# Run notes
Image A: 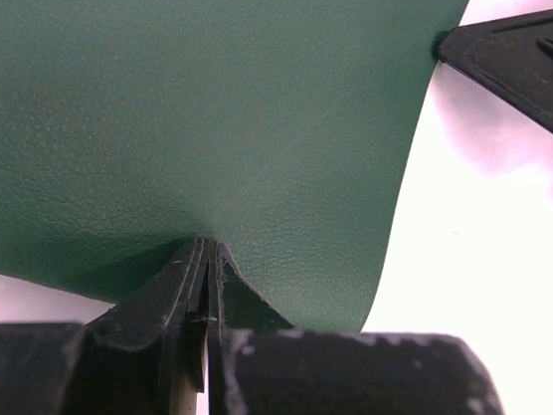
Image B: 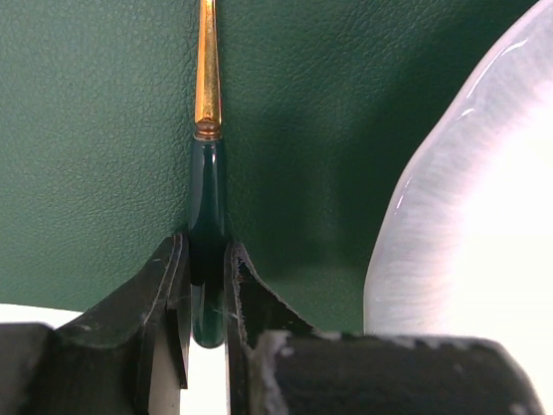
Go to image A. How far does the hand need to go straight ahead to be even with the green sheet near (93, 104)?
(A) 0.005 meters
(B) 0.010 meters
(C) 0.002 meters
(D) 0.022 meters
D
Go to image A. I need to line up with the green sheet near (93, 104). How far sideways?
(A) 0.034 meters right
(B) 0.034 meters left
B
